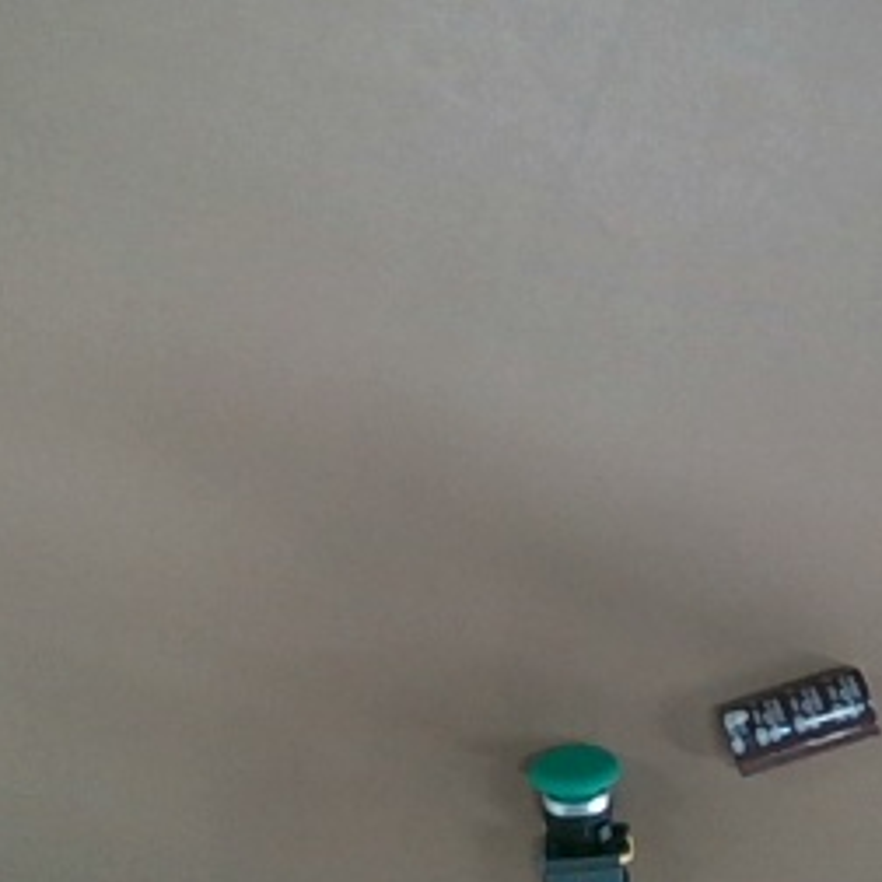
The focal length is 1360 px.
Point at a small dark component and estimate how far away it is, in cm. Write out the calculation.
Position in the image: (824, 708)
Edges: (725, 742), (868, 696)
Apparent span = sqrt((868 - 725)^2 + (742 - 696)^2) = 150 px
Physical span ≈ 6.2 cm
Distance = focal length * physical span / apparent span = 1360 * 6.2 / 150 = 56.2 cm
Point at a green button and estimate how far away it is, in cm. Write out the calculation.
Position in the image: (568, 775)
Edges: (530, 773), (617, 773)
Apparent span = 617 - 530 = 87 px
Physical span ≈ 3.7 cm
Distance = focal length * physical span / apparent span = 1360 * 3.7 / 87 = 57.8 cm
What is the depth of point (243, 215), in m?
0.560
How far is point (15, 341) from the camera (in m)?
0.571
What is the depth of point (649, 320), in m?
0.560
